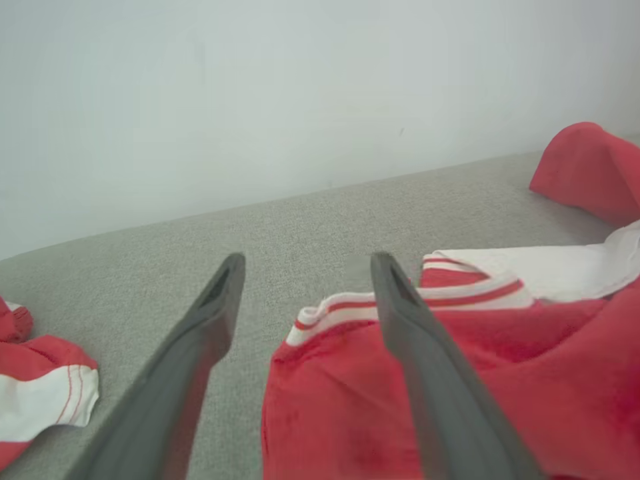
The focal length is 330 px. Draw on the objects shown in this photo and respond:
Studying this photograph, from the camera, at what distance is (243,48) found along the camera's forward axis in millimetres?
399

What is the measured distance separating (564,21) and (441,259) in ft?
1.633

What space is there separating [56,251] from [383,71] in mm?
456

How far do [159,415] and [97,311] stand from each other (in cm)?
21.7

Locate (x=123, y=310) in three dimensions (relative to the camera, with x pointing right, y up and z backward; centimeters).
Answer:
(-14.3, -5.1, -22.6)

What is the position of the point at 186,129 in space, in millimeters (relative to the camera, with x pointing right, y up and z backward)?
(-179, 149, -430)

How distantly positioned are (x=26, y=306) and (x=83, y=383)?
0.134 m

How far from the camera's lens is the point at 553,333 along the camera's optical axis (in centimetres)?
16.2

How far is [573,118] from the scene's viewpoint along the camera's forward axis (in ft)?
1.869

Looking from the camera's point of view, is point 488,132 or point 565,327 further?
point 488,132

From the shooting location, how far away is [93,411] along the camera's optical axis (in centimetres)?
16.6

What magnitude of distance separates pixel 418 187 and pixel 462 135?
25.0cm

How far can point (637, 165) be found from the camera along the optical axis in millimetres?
208

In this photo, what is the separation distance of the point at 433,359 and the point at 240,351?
144 mm

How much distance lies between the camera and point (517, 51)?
0.487 meters

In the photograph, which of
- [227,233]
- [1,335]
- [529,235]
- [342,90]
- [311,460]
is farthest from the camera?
[342,90]

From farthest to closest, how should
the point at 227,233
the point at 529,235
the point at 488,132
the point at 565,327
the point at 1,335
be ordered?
the point at 488,132, the point at 227,233, the point at 529,235, the point at 1,335, the point at 565,327

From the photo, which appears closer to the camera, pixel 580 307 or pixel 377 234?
pixel 580 307

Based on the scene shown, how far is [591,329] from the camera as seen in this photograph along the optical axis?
0.475 ft

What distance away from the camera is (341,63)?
438 millimetres

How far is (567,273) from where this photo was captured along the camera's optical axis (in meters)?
0.205

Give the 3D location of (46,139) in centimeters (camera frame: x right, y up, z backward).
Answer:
(-35.0, 13.0, -39.3)

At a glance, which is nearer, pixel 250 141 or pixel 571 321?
pixel 571 321
